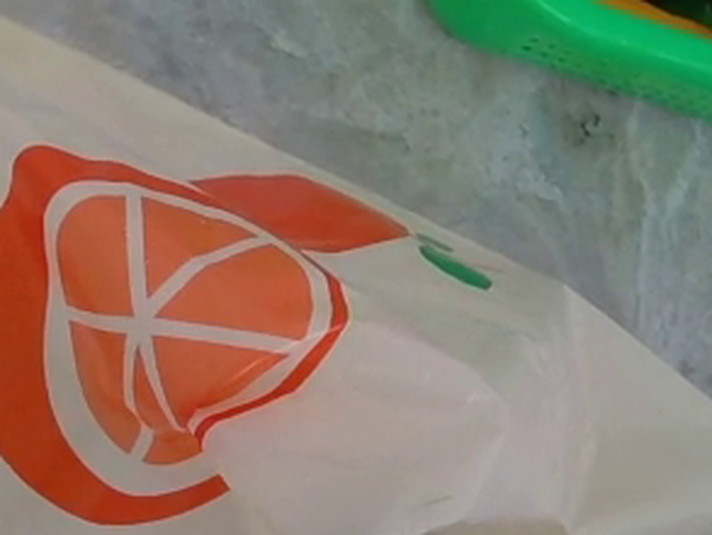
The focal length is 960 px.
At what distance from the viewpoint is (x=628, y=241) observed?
0.399 m

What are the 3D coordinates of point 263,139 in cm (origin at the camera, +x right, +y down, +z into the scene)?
(-3.4, -4.7, 35.0)

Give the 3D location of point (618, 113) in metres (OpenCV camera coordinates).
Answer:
(0.109, -0.065, 0.406)

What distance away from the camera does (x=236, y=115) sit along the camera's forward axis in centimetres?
34.8

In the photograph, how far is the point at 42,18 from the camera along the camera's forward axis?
1.076 ft

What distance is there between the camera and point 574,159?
396 mm

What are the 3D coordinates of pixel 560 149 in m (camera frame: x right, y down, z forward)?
(0.083, -0.048, 0.394)

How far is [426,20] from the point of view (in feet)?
1.254

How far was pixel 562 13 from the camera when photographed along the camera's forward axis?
0.286 metres

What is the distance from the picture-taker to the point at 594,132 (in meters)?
0.402

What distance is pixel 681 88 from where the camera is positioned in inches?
14.10

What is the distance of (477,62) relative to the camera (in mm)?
387
